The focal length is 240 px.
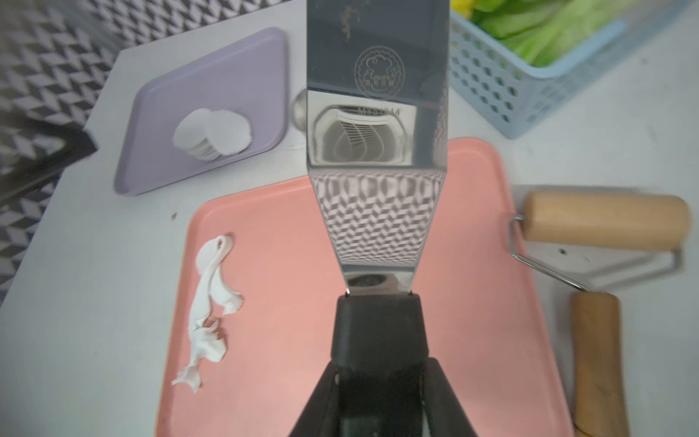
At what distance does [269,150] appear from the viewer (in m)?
0.329

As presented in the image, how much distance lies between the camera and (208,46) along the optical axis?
1.491 feet

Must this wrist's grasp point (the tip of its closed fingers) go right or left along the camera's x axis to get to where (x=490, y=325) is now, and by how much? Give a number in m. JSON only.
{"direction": "right", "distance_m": 0.100}

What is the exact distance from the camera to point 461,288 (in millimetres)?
213

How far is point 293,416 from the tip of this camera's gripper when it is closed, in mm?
181

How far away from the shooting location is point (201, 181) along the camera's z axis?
0.347 metres

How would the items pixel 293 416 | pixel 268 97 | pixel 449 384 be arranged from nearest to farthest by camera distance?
pixel 449 384
pixel 293 416
pixel 268 97

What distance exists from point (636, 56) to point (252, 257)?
436 millimetres

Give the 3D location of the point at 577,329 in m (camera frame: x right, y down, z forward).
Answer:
(0.151, 0.067, 0.171)

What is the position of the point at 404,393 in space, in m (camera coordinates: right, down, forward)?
(0.013, 0.047, 0.073)

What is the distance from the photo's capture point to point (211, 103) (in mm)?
395

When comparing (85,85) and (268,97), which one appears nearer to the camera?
(268,97)

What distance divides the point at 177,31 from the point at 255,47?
26.7 centimetres

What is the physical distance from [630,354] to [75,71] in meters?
0.966

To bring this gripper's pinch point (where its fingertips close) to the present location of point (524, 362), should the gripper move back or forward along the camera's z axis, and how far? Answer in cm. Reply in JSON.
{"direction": "forward", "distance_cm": 9.1}

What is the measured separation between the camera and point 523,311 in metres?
0.194

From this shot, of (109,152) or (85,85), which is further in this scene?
(85,85)

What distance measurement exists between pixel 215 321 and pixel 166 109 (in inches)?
14.79

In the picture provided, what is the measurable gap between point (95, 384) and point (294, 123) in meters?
0.393

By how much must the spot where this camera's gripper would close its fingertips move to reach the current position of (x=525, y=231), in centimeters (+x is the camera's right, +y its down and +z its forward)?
(12.5, -4.8, 9.9)

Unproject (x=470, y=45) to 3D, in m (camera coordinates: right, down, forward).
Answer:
(0.091, -0.142, 0.205)

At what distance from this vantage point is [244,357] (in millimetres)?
252

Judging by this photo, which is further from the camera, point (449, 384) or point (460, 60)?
point (460, 60)

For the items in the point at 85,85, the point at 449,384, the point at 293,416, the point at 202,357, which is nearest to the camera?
the point at 449,384

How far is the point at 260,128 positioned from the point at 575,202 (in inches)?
14.19

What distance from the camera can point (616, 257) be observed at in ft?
0.626

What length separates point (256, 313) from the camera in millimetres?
262
